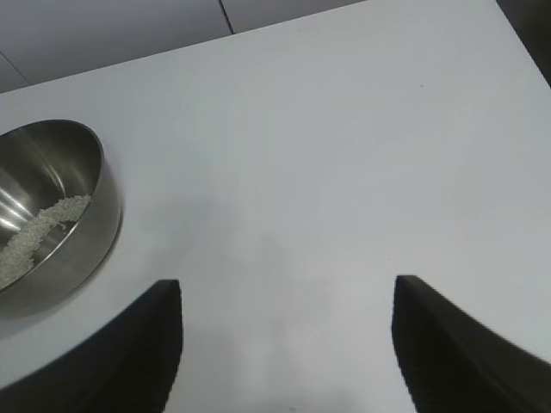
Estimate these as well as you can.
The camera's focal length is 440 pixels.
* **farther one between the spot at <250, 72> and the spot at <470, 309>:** spot at <250, 72>
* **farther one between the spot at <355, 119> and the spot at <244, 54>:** spot at <244, 54>
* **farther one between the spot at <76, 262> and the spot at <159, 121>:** spot at <159, 121>
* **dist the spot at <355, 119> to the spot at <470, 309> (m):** 0.226
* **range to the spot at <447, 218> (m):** 0.360
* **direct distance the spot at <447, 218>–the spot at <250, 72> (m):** 0.322
